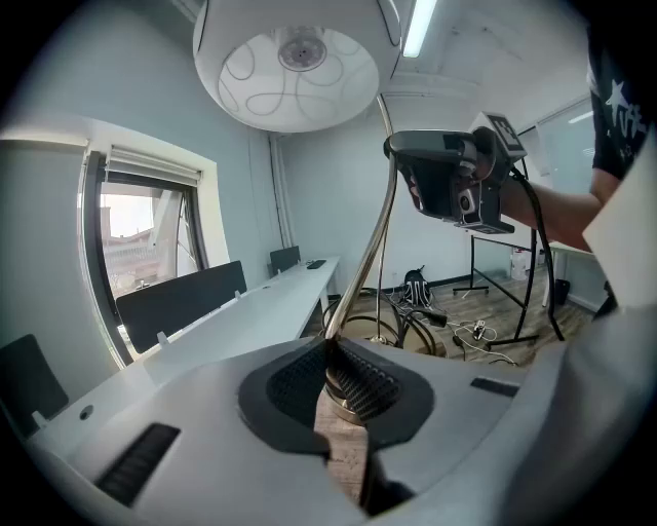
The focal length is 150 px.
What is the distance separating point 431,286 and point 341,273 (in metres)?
1.509

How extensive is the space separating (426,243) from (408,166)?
2.444 meters

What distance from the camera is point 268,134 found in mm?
1788

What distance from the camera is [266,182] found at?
5.624 feet

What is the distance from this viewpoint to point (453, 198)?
173mm

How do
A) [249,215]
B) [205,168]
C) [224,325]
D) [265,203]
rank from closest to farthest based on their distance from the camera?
[224,325] < [205,168] < [249,215] < [265,203]

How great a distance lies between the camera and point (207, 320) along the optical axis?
671 mm

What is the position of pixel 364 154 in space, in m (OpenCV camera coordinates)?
(0.544, -1.613, 2.004)

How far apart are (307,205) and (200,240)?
5.064ft

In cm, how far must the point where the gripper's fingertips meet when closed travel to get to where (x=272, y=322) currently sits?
60.7

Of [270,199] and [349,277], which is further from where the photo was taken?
[349,277]

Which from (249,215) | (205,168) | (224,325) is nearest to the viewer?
(224,325)

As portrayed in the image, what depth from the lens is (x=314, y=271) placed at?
4.872ft

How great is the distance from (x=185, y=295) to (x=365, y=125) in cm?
293.0

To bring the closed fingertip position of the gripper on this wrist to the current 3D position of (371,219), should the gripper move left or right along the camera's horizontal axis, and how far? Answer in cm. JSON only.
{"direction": "right", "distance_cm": 61.6}

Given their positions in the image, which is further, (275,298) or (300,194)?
(300,194)

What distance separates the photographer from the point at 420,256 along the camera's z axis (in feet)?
7.245

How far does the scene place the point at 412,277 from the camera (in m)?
2.045

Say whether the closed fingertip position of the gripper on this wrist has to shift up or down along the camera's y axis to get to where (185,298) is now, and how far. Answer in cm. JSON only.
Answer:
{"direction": "down", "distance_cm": 11.8}

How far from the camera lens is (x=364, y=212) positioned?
216.4 centimetres

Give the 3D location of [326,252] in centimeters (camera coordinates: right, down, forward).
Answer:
(-2.0, -16.0, 230.9)

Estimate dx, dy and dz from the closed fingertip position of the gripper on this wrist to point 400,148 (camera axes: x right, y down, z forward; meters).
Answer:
(0.075, -0.185, 0.034)

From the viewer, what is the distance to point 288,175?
2.144 m

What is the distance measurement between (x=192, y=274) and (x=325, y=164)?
219.2 cm

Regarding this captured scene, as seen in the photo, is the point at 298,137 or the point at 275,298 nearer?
the point at 275,298

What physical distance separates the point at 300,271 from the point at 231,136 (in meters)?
1.477

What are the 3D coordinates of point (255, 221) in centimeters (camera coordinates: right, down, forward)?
(-71.8, -40.8, 141.4)
